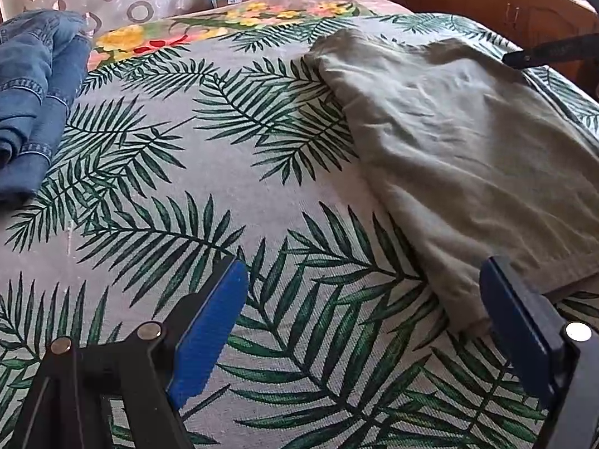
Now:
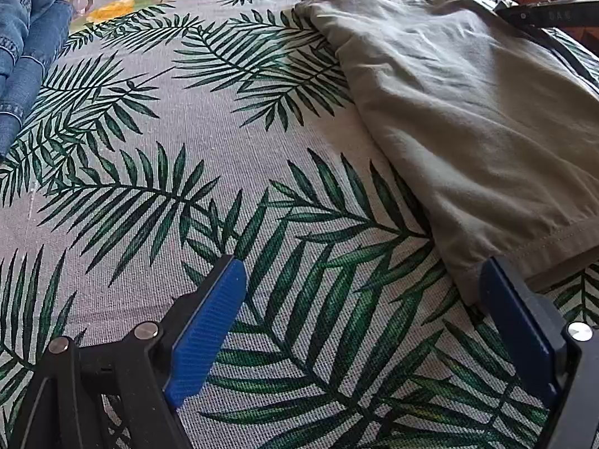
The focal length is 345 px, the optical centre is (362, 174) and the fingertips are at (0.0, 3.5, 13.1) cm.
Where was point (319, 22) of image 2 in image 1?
[327, 76]
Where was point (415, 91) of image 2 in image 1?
[412, 149]
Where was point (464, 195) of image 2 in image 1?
[450, 242]
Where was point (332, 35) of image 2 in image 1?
[339, 91]
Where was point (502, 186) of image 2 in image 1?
[483, 234]
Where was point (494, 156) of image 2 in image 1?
[478, 207]
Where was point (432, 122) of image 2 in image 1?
[425, 179]
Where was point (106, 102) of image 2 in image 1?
[133, 148]
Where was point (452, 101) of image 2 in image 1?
[444, 157]
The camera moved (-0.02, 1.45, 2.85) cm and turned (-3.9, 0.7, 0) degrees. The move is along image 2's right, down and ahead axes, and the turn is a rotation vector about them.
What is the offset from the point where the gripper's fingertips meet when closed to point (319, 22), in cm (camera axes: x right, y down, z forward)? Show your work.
Same point in image 1: (327, 76)
Lens distortion: too large to triangulate
Estimated depth: about 23.8 cm
Right of the camera: about -3.2 cm
Down from the camera: about -11.3 cm
From the fingertips = (right, down, depth) - fingertips = (-3.2, -11.3, 23.8) - (0.0, 3.5, 13.1) = (-3.2, -14.8, 10.7) cm
Between the fingers? no
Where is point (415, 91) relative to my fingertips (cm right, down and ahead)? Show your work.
Same point in image 1: (412, 149)
Lens distortion: too large to triangulate
Estimated depth: about 18.2 cm
Right of the camera: about 2.9 cm
Down from the camera: about -4.5 cm
From the fingertips = (right, down, depth) - fingertips = (2.9, -4.5, 18.2) - (0.0, 3.5, 13.1) = (2.9, -8.0, 5.1) cm
Between the fingers? no
